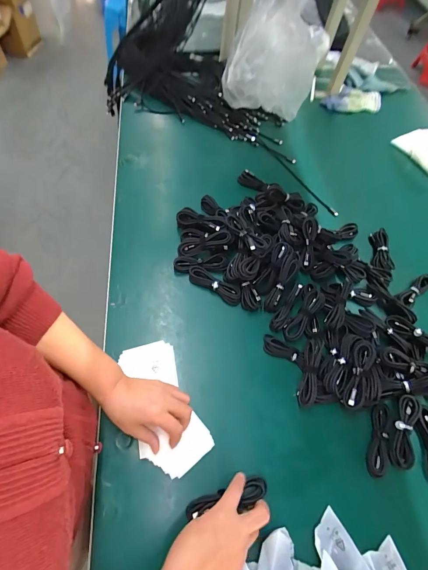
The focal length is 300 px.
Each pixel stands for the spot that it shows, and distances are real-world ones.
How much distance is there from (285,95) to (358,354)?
2.244ft

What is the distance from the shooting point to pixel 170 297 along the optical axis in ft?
1.938

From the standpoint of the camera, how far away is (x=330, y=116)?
97.7 centimetres

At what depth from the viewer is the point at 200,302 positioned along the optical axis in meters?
0.589

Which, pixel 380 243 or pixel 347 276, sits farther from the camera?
pixel 380 243

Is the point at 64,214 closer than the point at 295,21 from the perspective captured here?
No

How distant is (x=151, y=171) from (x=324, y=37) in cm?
77.1

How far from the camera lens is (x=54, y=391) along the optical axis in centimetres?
22.4

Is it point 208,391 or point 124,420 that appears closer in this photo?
point 124,420

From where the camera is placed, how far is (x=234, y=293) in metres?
0.589

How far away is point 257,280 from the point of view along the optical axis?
600 mm

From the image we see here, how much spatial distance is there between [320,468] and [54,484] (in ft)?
1.352

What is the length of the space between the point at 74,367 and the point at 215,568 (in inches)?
10.89

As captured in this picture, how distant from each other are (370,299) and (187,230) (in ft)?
1.341

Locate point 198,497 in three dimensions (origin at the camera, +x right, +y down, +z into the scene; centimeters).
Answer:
(-2.3, 30.4, 43.1)

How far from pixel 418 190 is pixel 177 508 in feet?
3.199

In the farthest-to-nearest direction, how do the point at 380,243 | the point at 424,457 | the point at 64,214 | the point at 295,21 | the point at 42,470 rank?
the point at 64,214
the point at 295,21
the point at 380,243
the point at 424,457
the point at 42,470

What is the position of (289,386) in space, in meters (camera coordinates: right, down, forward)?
(0.131, 0.176, 0.526)

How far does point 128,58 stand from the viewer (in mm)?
893

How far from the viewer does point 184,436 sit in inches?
18.11

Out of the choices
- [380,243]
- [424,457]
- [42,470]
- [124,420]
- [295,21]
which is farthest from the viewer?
[295,21]

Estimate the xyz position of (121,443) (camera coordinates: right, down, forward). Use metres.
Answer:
(-0.140, 0.242, 0.460)

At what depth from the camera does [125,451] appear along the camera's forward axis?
45.5 cm
